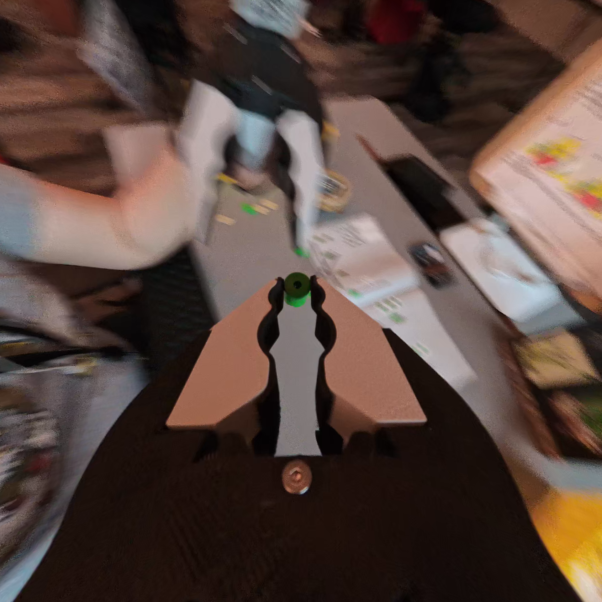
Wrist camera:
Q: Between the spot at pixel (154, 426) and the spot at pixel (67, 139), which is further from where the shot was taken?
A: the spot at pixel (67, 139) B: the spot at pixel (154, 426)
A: A: the spot at pixel (67, 139)
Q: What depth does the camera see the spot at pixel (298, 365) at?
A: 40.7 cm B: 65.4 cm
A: A: 40.7 cm
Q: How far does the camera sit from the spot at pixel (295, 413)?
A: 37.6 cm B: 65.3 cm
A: A: 37.6 cm
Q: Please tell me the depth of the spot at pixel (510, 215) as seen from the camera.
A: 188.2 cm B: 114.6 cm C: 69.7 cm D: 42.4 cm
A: D: 42.4 cm
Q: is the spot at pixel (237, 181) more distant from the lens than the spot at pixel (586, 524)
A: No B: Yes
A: A: No
